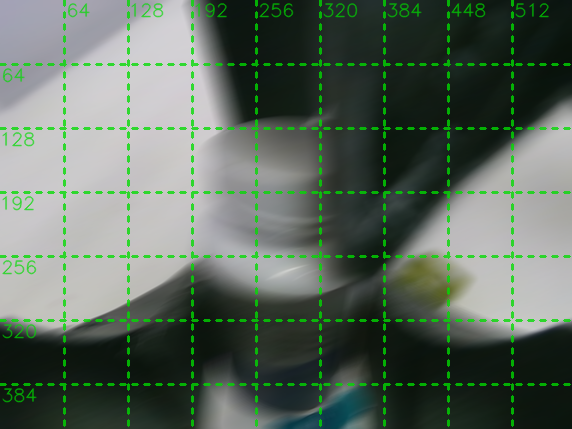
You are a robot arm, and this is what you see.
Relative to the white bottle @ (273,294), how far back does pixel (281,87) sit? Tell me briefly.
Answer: Pixel (281,87) is farther by 2.3 centimeters.
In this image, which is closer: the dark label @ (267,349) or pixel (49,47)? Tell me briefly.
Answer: That would be the dark label @ (267,349).
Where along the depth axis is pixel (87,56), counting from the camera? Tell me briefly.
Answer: That's 50.7 centimeters.
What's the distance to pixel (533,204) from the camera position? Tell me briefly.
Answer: Estimated at 32.3 centimeters.
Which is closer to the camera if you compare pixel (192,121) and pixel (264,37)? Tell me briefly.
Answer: pixel (264,37)
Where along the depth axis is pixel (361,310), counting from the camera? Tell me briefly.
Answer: About 11.3 centimeters from the camera.
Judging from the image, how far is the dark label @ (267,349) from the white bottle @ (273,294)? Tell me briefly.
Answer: Looks like 2.0 centimeters.
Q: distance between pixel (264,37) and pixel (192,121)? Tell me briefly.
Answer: I get 34.4 centimeters.
